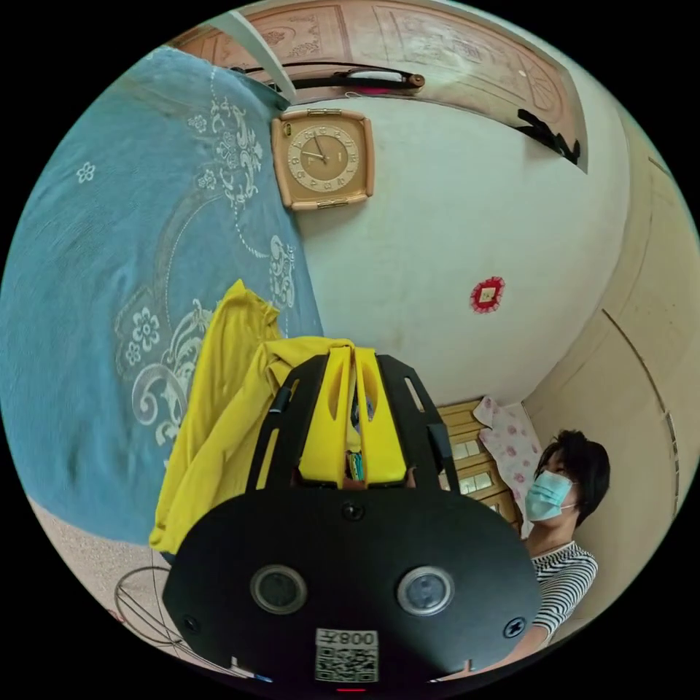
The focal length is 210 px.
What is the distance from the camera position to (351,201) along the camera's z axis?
2.285ft

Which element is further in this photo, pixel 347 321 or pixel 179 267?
pixel 347 321

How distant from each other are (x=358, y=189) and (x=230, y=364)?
33.04 inches

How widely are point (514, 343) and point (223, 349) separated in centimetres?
214.7

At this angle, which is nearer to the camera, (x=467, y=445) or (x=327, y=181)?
(x=327, y=181)

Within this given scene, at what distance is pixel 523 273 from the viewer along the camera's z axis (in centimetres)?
104.4

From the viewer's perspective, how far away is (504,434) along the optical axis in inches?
75.48

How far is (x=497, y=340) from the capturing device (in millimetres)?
1513

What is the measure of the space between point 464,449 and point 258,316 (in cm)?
239.6

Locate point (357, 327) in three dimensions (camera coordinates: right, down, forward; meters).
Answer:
(0.037, -0.179, 1.332)

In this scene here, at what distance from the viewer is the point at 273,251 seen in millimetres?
552

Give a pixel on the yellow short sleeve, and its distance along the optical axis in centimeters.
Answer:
(219,408), 25.0 centimeters

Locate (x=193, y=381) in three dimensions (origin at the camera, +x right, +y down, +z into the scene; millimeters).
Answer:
(-202, 34, 214)

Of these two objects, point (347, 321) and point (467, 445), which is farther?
point (467, 445)

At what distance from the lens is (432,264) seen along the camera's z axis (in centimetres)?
102.7

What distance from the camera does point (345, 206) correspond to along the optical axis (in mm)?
785

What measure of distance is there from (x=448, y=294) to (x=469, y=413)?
5.544ft

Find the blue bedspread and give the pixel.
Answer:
(87, 292)

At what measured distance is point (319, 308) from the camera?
1188 millimetres
